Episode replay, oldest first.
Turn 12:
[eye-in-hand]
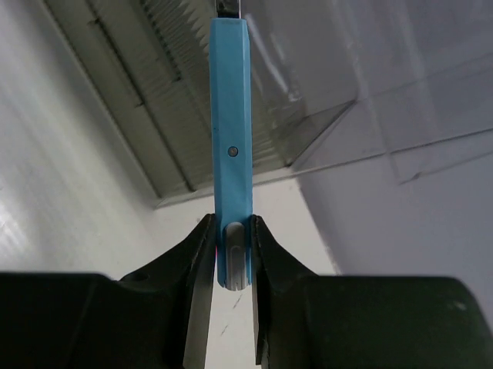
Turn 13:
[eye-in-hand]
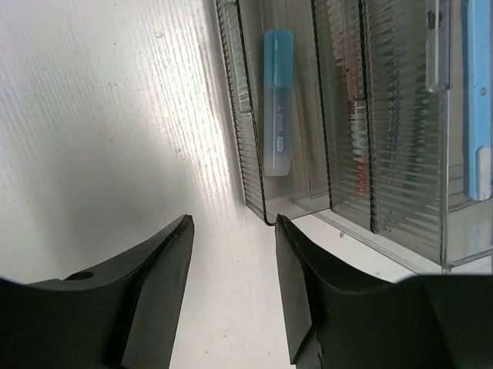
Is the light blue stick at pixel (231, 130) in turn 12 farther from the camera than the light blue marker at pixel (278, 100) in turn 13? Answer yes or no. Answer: no
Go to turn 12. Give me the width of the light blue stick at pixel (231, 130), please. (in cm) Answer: 1.8 centimeters
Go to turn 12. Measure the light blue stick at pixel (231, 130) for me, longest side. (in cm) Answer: 12.1 centimeters
